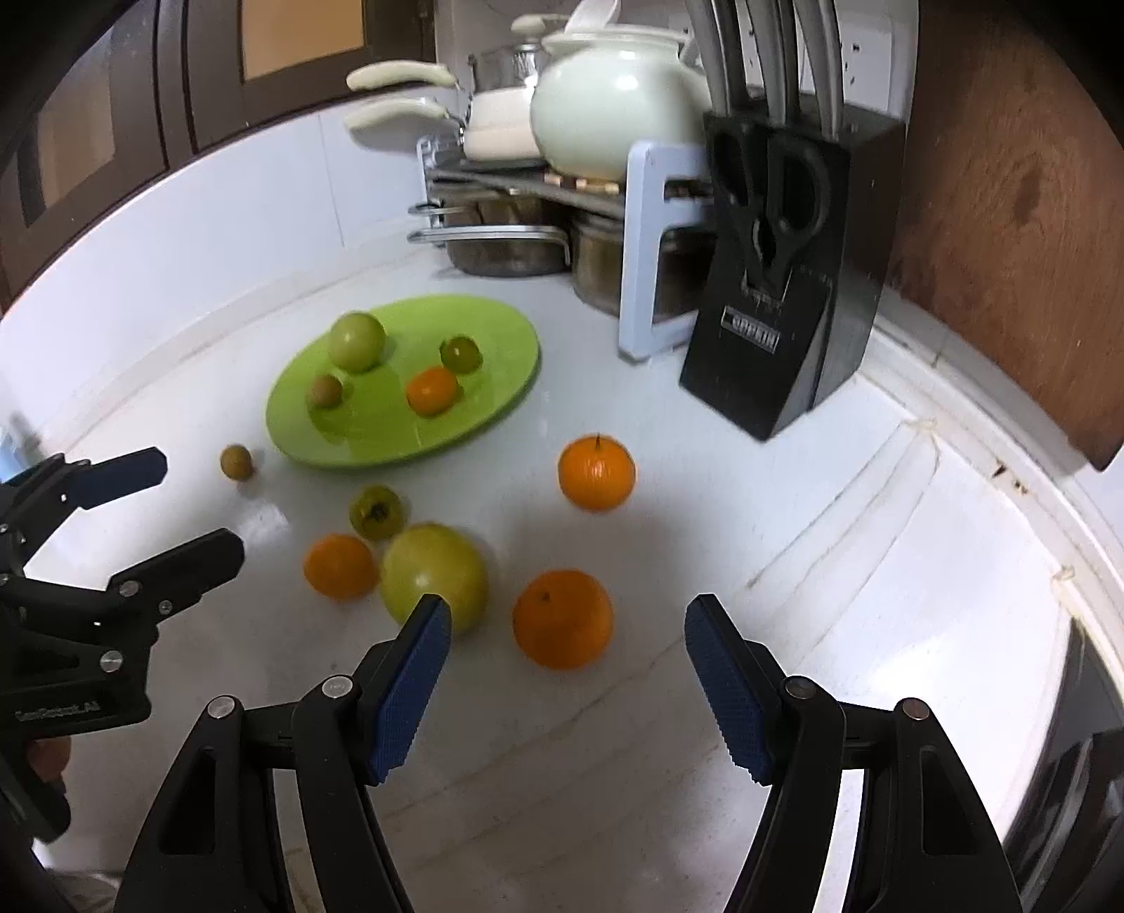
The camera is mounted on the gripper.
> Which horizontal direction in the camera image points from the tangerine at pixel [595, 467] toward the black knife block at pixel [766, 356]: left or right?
Right
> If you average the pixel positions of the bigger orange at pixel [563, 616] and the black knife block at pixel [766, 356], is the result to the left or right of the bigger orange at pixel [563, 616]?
Right
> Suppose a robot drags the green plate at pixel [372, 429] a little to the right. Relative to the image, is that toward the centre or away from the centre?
Toward the centre
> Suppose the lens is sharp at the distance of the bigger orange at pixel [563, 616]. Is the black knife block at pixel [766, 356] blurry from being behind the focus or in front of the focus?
Behind the focus
